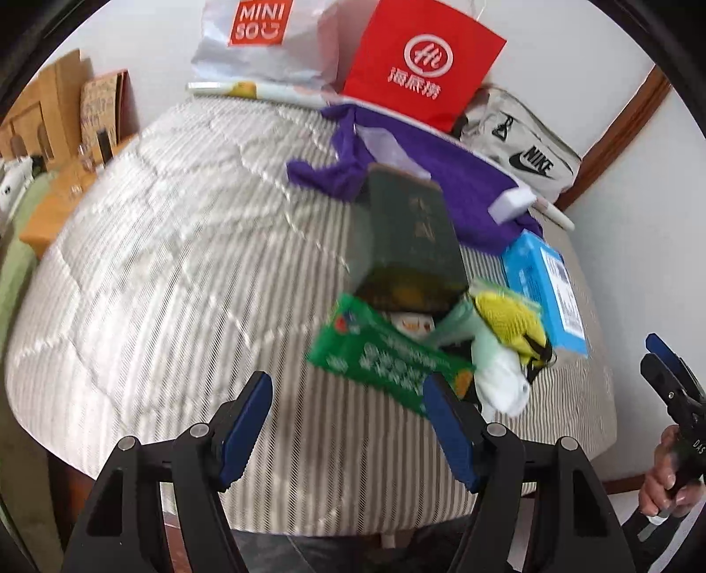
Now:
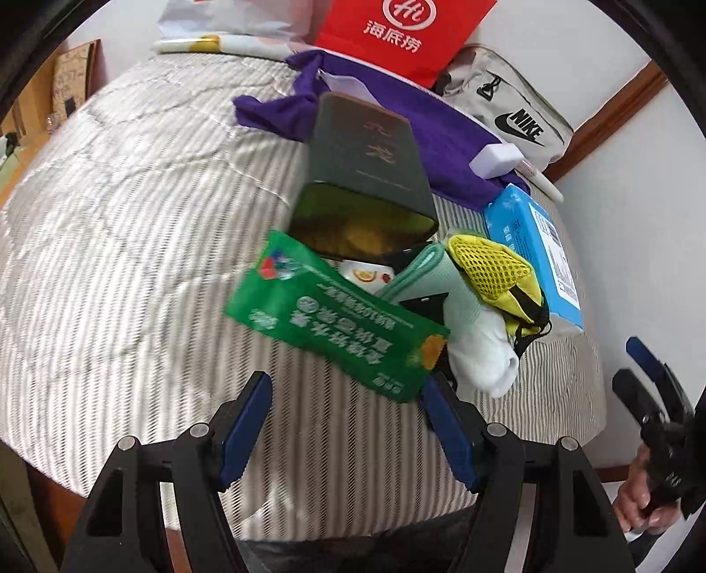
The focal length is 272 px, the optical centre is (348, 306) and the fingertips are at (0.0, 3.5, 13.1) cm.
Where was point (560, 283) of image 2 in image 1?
[566, 319]
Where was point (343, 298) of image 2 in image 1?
[398, 346]
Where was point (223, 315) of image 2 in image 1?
[305, 361]
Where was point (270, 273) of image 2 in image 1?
[344, 328]
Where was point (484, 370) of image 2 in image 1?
[502, 395]
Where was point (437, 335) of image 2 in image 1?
[467, 370]
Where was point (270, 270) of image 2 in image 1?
[343, 326]
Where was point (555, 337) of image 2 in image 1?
[564, 363]
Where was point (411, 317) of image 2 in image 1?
[447, 357]
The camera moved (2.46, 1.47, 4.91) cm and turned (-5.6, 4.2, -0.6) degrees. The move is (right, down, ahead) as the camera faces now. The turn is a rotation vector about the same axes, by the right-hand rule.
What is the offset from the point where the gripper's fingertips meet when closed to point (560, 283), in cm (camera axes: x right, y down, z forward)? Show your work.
Match in image 1: (566, 319)
Lens distortion: too large to triangulate
Estimated depth ≈ 19.8 cm
Right of the camera ≈ 19.9 cm
Down from the camera ≈ -2.2 cm
Offset = (right, down, depth) - fingertips = (19.9, -2.2, 19.8) - (0.0, 3.5, 13.1) = (19.9, -5.7, 6.7) cm
Between the fingers? no
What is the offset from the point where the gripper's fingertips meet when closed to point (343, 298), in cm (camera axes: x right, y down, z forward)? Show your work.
Match in image 1: (398, 346)
Lens distortion: small
Corrected for the turn = (398, 346) rotated by (5.6, -4.2, 0.6) degrees = (377, 319)
Disparity in x = 377 - 343 = 34 px
Pixels from centre = 377 - 348 = 29 px
Depth = (focal length * move right - pixels from centre * move ahead) / disparity = (272 * 2.46 - 29 * 4.91) / 34 = (669.12 - 142.39) / 34 = 526.73 / 34 = 15.5 cm
Right of the camera = (x - centre x) * depth / focal length = (343 - 348) * 15.5 / 272 = -0.3 cm
Down from the camera = (y - centre y) * depth / focal length = (298 - 306) * 15.5 / 272 = -0.5 cm
Offset = (right, down, depth) - fingertips = (-0.3, -0.5, 15.5) - (0.0, 3.5, 13.1) = (-0.3, -4.0, 2.4) cm
Between the fingers? no
